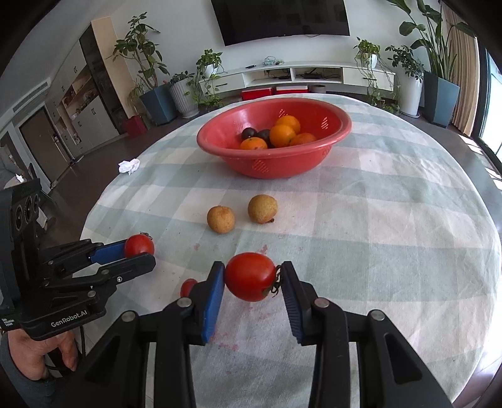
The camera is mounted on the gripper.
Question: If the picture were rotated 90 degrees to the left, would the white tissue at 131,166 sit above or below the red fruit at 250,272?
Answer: below

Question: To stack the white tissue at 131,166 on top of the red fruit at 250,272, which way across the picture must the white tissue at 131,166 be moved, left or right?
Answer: right

